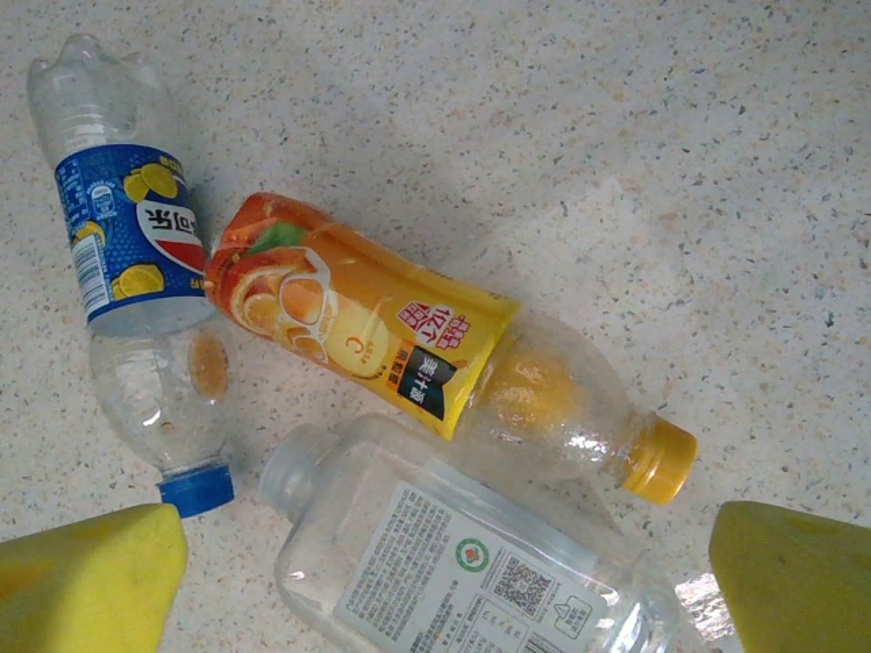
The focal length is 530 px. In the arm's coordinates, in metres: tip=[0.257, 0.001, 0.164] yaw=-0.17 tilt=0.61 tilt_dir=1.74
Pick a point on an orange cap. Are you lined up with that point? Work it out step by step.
Orange cap: at (663, 452)
Going straight down, the gripper lands at: (509, 458)
Error right in the image ≈ 0.053 m
Error up in the image ≈ 0.002 m
Image right, in the arm's axes = (cos(yaw), sin(yaw)) = (cos(-0.17), sin(-0.17)) = (0.986, -0.169)
Image up, in the arm's axes = (-sin(yaw), cos(yaw)) = (0.169, 0.986)
Move = error right × image right + error up × image up = 0.053 × (0.986, -0.169) + 0.002 × (0.169, 0.986) = (0.053, -0.007) m
Goal = tip + move = (0.257, 0.001) + (0.053, -0.007) = (0.310, -0.006) m
Distance to move = √(0.053² + (-0.007)²) = 0.053 m
Lined up (within 0.02 m)? 0.053 ≥ 0.02, so no
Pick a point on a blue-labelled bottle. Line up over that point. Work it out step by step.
Blue-labelled bottle: at (101, 109)
Going straight down, the gripper lands at: (509, 458)
Error right in the image ≈ -0.189 m
Error up in the image ≈ 0.158 m
Image right, in the arm's axes = (cos(yaw), sin(yaw)) = (cos(-0.17), sin(-0.17)) = (0.986, -0.169)
Image up, in the arm's axes = (-sin(yaw), cos(yaw)) = (0.169, 0.986)
Move = error right × image right + error up × image up = -0.189 × (0.986, -0.169) + 0.158 × (0.169, 0.986) = (-0.160, 0.188) m
Goal = tip + move = (0.257, 0.001) + (-0.160, 0.188) = (0.097, 0.189) m
Distance to move = √((-0.160)² + 0.188²) = 0.247 m
Lined up before moving (within 0.02 m)? 0.247 ≥ 0.02, so no
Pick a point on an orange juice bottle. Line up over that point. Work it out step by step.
Orange juice bottle: at (506, 381)
Going straight down, the gripper lands at: (509, 458)
Error right in the image ≈ 0.000 m
Error up in the image ≈ 0.027 m
Image right, in the arm's axes = (cos(yaw), sin(yaw)) = (cos(-0.17), sin(-0.17)) = (0.986, -0.169)
Image up, in the arm's axes = (-sin(yaw), cos(yaw)) = (0.169, 0.986)
Move = error right × image right + error up × image up = 0.000 × (0.986, -0.169) + 0.027 × (0.169, 0.986) = (0.005, 0.027) m
Goal = tip + move = (0.257, 0.001) + (0.005, 0.027) = (0.262, 0.028) m
Distance to move = √(0.005² + 0.027²) = 0.027 m
Lined up before moving (within 0.02 m)? 0.027 ≥ 0.02, so no
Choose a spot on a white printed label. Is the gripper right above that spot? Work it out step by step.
White printed label: at (440, 585)
Going straight down, the gripper lands at: (509, 458)
Error right in the image ≈ -0.026 m
Error up in the image ≈ -0.047 m
Image right, in the arm's axes = (cos(yaw), sin(yaw)) = (cos(-0.17), sin(-0.17)) = (0.986, -0.169)
Image up, in the arm's axes = (-sin(yaw), cos(yaw)) = (0.169, 0.986)
Move = error right × image right + error up × image up = -0.026 × (0.986, -0.169) + (-0.047) × (0.169, 0.986) = (-0.034, -0.042) m
Goal = tip + move = (0.257, 0.001) + (-0.034, -0.042) = (0.223, -0.041) m
Distance to move = √((-0.034)² + (-0.042)²) = 0.054 m
Lined up (within 0.02 m)? 0.054 ≥ 0.02, so no
